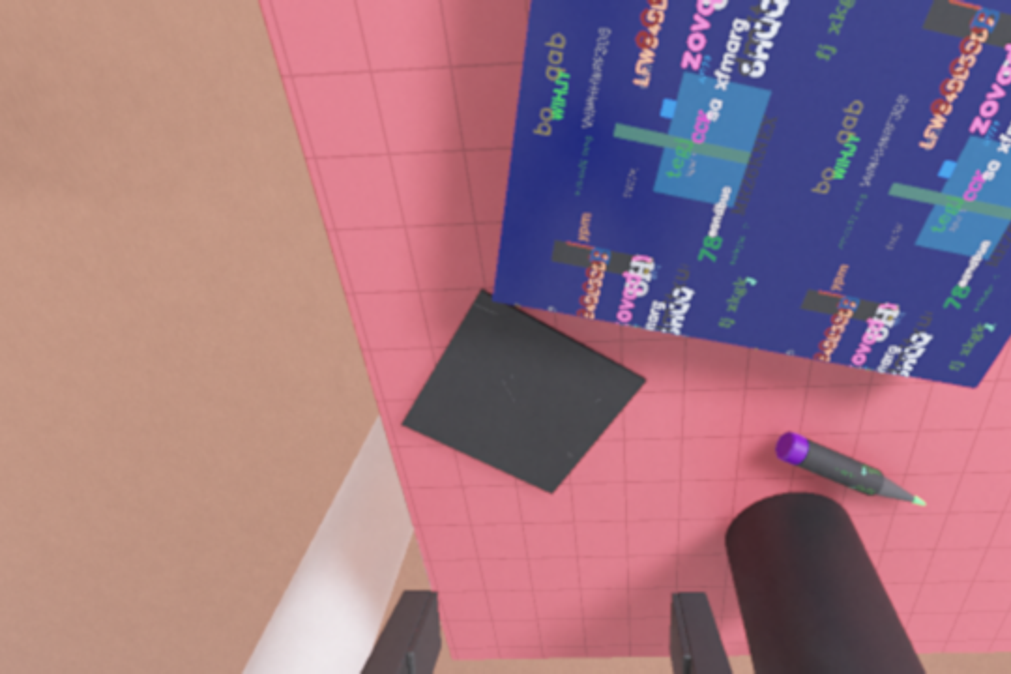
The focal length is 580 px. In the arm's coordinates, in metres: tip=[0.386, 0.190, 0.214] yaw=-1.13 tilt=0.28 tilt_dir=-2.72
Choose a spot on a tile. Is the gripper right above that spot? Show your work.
Tile: at (521, 394)
Spot straight below the gripper: (574, 335)
Offset right in the image ≈ -0.027 m
Offset up in the image ≈ -0.032 m
Image right, in the arm's axes = (cos(yaw), sin(yaw)) = (cos(-1.13), sin(-1.13)) = (0.427, -0.904)
Image up, in the arm's axes = (-sin(yaw), cos(yaw)) = (0.904, 0.427)
Move = offset right · image right + offset up · image up = -0.027 · (0.427, -0.904) + (-0.032) · (0.904, 0.427) = (-0.040, 0.011) m
New position = tip + move = (0.386, 0.190) + (-0.040, 0.011) = (0.346, 0.201) m
Length of the move = √((-0.040)² + 0.011²) = 0.041 m
Lined up (within 0.02 m)? 0.041 ≥ 0.02, so no
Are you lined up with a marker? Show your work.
Marker: at (839, 468)
Spot straight below the gripper: (574, 335)
Offset right in the image ≈ 0.135 m
Offset up in the image ≈ -0.069 m
Image right, in the arm's axes = (cos(yaw), sin(yaw)) = (cos(-1.13), sin(-1.13)) = (0.427, -0.904)
Image up, in the arm's axes = (-sin(yaw), cos(yaw)) = (0.904, 0.427)
Move = offset right · image right + offset up · image up = 0.135 · (0.427, -0.904) + (-0.069) · (0.904, 0.427) = (-0.005, -0.152) m
New position = tip + move = (0.386, 0.190) + (-0.005, -0.152) = (0.381, 0.038) m
Length of the move = √((-0.005)² + (-0.152)²) = 0.152 m
Lined up (within 0.02 m)? 0.152 ≥ 0.02, so no
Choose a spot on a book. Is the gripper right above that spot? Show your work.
Book: at (822, 165)
Spot straight below the gripper: (574, 335)
Offset right in the image ≈ 0.089 m
Offset up in the image ≈ 0.088 m
Image right, in the arm's axes = (cos(yaw), sin(yaw)) = (cos(-1.13), sin(-1.13)) = (0.427, -0.904)
Image up, in the arm's axes = (-sin(yaw), cos(yaw)) = (0.904, 0.427)
Move = offset right · image right + offset up · image up = 0.089 · (0.427, -0.904) + 0.088 · (0.904, 0.427) = (0.118, -0.043) m
New position = tip + move = (0.386, 0.190) + (0.118, -0.043) = (0.504, 0.147) m
Length of the move = √(0.118² + (-0.043)²) = 0.126 m
Lined up (within 0.02 m)? 0.126 ≥ 0.02, so no
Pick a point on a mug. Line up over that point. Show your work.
Mug: at (813, 592)
Spot straight below the gripper: (574, 335)
Offset right in the image ≈ 0.113 m
Offset up in the image ≈ -0.102 m
Image right, in the arm's axes = (cos(yaw), sin(yaw)) = (cos(-1.13), sin(-1.13)) = (0.427, -0.904)
Image up, in the arm's axes = (-sin(yaw), cos(yaw)) = (0.904, 0.427)
Move = offset right · image right + offset up · image up = 0.113 · (0.427, -0.904) + (-0.102) · (0.904, 0.427) = (-0.044, -0.146) m
New position = tip + move = (0.386, 0.190) + (-0.044, -0.146) = (0.342, 0.044) m
Length of the move = √((-0.044)² + (-0.146)²) = 0.152 m
Lined up already (within 0.02 m)? 0.152 ≥ 0.02, so no
